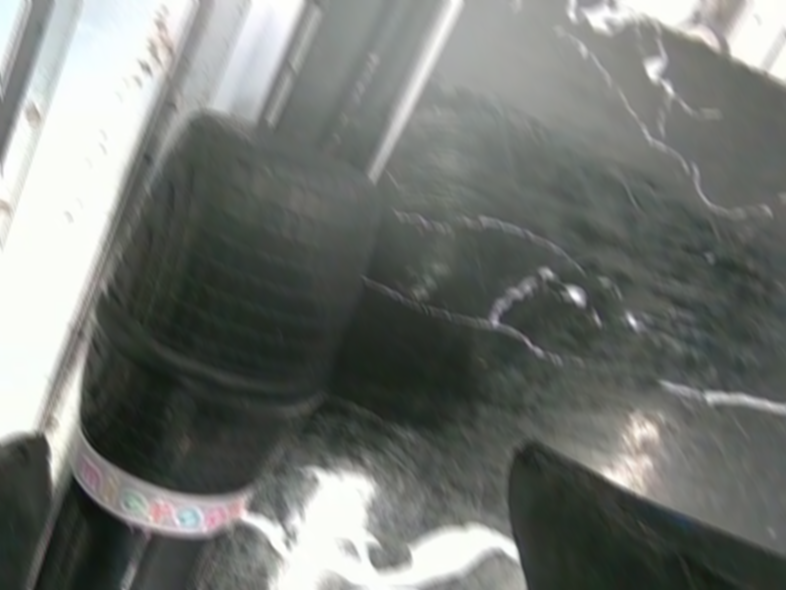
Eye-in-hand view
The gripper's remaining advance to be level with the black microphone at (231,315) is 0.005 m.
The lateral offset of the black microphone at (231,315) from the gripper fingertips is 0.007 m to the left.
